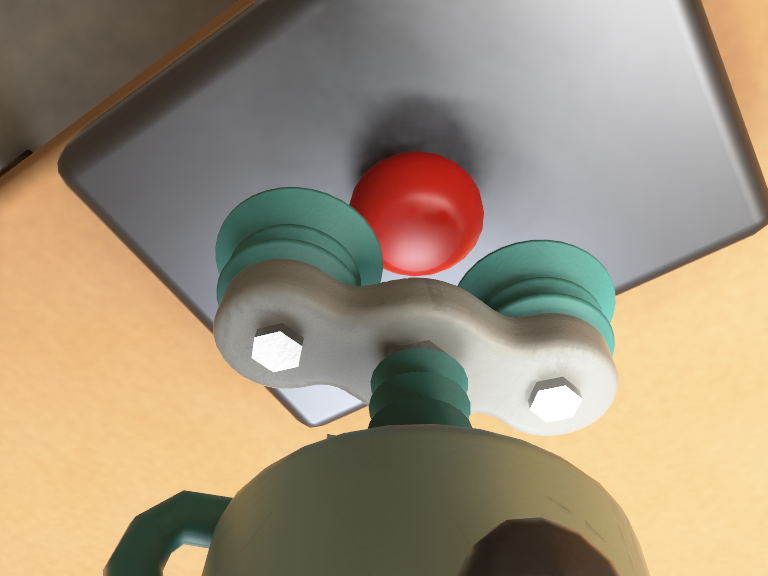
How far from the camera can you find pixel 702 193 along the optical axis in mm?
171

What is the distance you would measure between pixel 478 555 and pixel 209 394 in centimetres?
23.0

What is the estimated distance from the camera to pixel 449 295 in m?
0.110

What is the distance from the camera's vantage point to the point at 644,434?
0.266 metres

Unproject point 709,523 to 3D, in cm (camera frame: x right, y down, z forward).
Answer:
(14.5, 10.5, 29.6)

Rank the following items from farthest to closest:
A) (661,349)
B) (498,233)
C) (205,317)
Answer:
(661,349), (205,317), (498,233)

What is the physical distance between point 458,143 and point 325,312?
0.076 m

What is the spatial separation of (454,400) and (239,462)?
20.4 centimetres

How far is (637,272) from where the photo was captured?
18.5cm

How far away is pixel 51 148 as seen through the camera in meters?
0.212

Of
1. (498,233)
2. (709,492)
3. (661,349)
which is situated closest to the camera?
(498,233)

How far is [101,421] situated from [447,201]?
190 mm

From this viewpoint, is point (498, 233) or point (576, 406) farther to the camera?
point (498, 233)

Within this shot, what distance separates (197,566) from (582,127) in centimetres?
28.0

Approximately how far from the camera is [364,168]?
0.170m

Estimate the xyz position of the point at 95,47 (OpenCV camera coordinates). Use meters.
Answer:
(-0.414, -0.345, 0.957)

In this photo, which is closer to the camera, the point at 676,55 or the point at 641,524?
the point at 676,55

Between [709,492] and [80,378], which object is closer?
[80,378]

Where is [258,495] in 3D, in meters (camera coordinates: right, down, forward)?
(-0.013, 0.021, 0.069)

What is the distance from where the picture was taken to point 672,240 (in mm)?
179

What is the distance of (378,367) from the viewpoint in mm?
108

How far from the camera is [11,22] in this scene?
94.1 centimetres

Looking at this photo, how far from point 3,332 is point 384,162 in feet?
0.567
